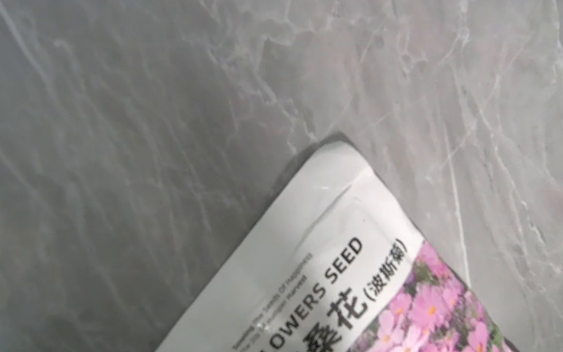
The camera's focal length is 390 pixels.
depth of the point at <395, 117> ... 0.121 m
nearer of the point at <519, 201> and the point at <34, 144> ... the point at <34, 144>
sensor-to-point at <64, 293> distance ... 0.084 m
